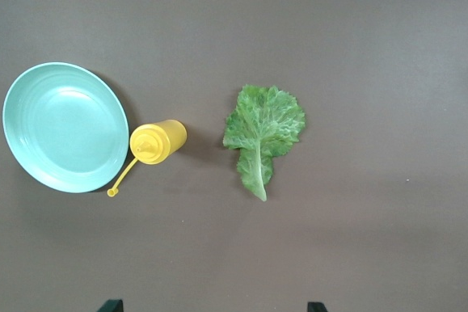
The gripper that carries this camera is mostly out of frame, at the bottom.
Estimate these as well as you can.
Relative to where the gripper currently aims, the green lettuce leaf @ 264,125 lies 5.3 cm to the right and 12.8 cm up.
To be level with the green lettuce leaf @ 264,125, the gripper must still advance 32.8 cm.
